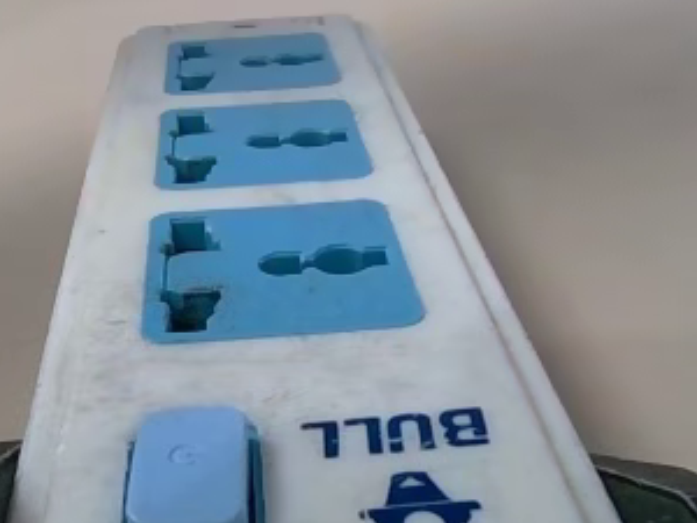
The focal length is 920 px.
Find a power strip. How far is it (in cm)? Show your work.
Location: (291, 410)
Endpoints: (33, 407), (590, 460)
Span in pixels = √((590 − 33)² + (460 − 407)²) = 560 px
True span ≈ 5.3 cm
Distance = focal length × true span ÷ span in pixels = 920 × 5.3 ÷ 560 = 8.7 cm
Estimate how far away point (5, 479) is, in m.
0.084
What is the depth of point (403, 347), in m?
0.097
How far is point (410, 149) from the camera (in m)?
0.139
